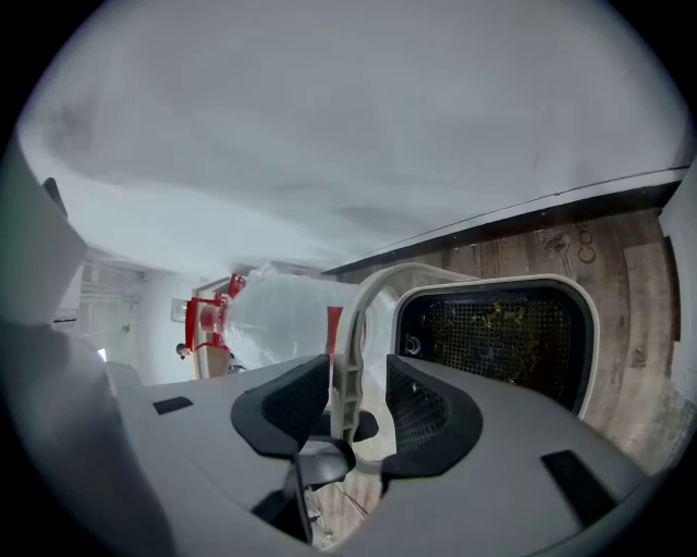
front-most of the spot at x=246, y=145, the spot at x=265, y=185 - The spot at x=246, y=145.
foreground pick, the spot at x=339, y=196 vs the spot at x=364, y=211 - The spot at x=339, y=196.
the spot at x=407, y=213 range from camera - 28.0 centimeters.
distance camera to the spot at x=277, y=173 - 19.6 centimeters.
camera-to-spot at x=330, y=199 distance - 25.8 centimeters.
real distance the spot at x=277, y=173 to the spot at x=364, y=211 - 15.9 centimeters.
